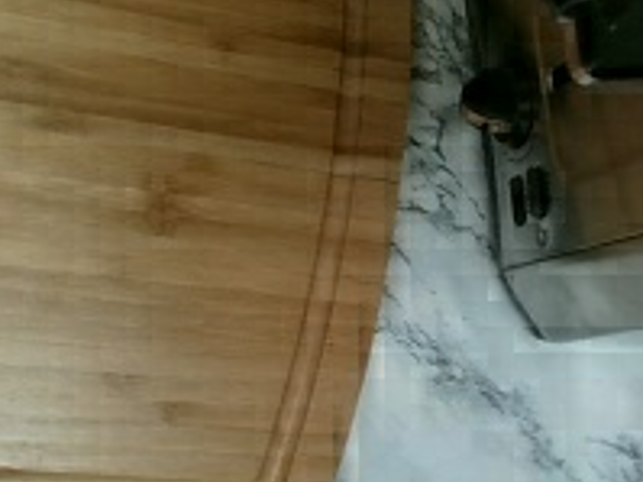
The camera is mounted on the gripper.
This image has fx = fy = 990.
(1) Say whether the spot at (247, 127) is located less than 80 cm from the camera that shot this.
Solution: Yep
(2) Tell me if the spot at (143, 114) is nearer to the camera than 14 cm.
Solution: Nope
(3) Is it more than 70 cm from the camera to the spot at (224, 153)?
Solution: Nope
